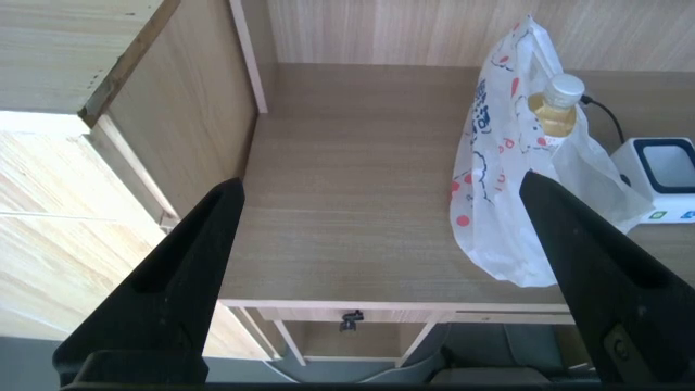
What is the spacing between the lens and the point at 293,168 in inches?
22.06

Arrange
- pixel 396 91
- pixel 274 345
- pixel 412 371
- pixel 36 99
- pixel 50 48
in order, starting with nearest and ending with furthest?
pixel 36 99 → pixel 50 48 → pixel 396 91 → pixel 274 345 → pixel 412 371

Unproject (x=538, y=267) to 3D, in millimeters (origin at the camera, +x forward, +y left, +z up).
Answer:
(418, -223, -72)

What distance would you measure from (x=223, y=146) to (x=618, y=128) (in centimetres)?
63.5

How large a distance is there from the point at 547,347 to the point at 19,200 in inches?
50.32

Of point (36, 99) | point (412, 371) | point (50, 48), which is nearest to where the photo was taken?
point (36, 99)

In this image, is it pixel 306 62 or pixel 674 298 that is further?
pixel 306 62

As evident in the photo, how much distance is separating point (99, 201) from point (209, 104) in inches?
6.86

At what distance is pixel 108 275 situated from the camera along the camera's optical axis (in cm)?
52.2

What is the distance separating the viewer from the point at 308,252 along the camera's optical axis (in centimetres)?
48.2

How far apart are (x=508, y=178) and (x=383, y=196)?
0.573 ft

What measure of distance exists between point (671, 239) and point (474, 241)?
301mm

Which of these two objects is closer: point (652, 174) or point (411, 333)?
point (652, 174)

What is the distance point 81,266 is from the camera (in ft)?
1.644

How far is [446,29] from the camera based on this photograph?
643 mm

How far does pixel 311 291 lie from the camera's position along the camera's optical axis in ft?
1.483

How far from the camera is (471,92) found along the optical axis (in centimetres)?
66.9

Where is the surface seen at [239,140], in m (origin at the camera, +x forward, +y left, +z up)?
(0.565, 0.165, 0.101)

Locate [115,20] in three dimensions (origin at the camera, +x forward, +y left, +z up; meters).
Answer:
(0.321, 0.205, 0.166)

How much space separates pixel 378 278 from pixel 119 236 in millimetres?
306

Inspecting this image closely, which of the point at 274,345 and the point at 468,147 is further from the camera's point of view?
the point at 274,345

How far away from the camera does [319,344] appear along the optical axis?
0.996 metres

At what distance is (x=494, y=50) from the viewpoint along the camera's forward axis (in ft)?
1.806
